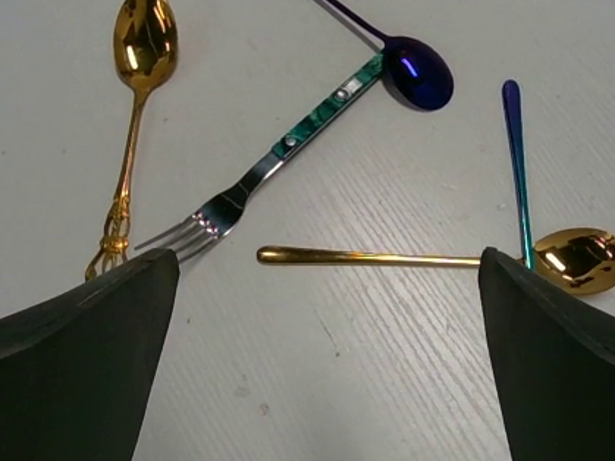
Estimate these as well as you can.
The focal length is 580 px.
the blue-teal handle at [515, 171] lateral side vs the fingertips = right
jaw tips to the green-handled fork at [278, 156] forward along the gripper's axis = 16 cm
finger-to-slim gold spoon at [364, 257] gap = 19 cm
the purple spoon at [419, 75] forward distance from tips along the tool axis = 22 cm
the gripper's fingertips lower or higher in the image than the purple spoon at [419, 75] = lower
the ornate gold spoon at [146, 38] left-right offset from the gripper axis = left 13 cm
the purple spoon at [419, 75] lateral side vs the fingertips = right
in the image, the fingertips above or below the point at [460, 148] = below
